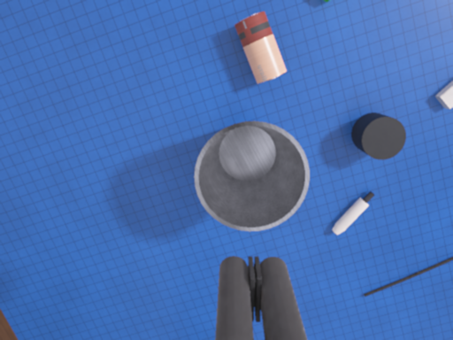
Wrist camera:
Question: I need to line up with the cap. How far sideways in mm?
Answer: Right: 113 millimetres

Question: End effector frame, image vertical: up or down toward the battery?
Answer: Up

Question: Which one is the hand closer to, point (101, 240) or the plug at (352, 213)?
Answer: The plug at (352, 213)

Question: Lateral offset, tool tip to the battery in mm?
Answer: Right: 14 millimetres

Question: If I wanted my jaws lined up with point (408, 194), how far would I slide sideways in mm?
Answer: Right: 158 millimetres

